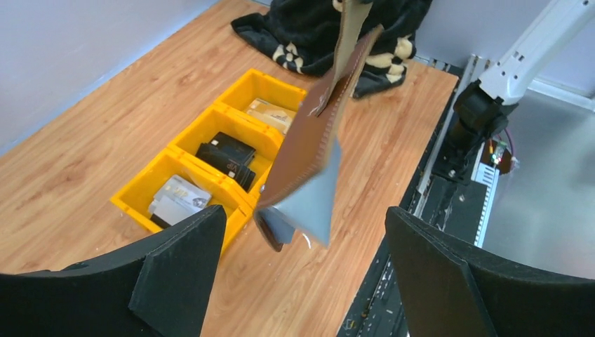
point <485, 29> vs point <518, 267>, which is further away point <485, 29>
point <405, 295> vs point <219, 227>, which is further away point <219, 227>
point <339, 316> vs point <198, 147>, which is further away point <198, 147>
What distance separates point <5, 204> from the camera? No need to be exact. 21 in
